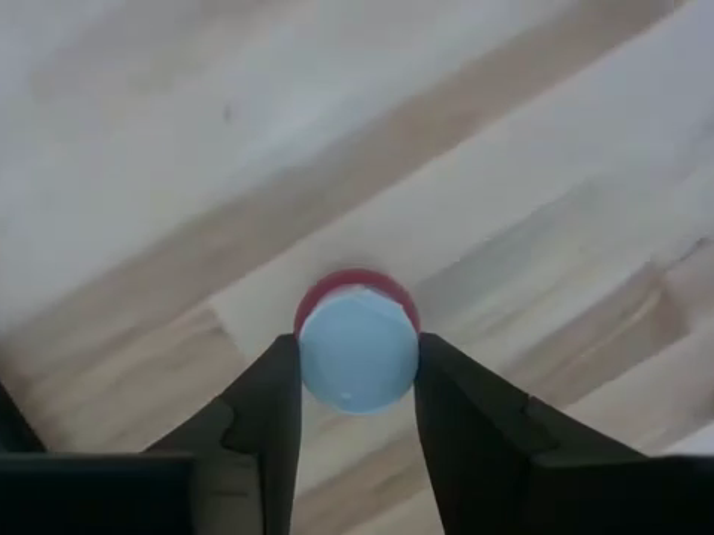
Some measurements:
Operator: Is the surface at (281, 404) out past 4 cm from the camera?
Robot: yes
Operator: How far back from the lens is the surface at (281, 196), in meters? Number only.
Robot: 0.221
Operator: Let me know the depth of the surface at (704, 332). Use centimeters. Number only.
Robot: 24.2
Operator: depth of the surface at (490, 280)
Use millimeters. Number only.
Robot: 232
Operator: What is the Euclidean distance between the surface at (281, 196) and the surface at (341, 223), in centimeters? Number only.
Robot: 3.0
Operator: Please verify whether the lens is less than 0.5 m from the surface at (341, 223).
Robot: yes
